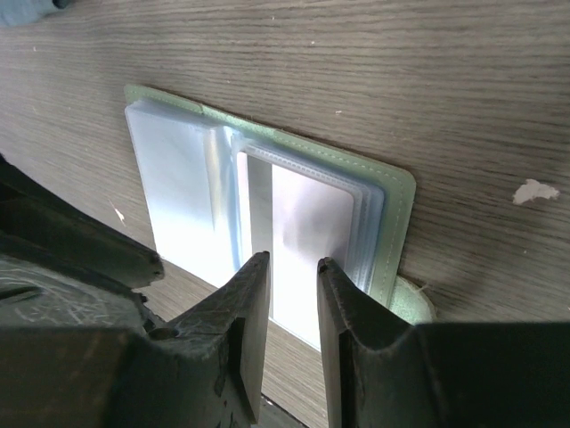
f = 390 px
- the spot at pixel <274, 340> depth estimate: 22 cm
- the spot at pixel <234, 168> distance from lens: 17 cm
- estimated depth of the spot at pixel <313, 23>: 12 cm
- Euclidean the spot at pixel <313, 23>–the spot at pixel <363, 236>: 7 cm
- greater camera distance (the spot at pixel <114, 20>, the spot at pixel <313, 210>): The spot at pixel <114, 20>
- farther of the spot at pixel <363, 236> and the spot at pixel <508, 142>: The spot at pixel <363, 236>
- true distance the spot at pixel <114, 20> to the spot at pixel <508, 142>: 19 cm
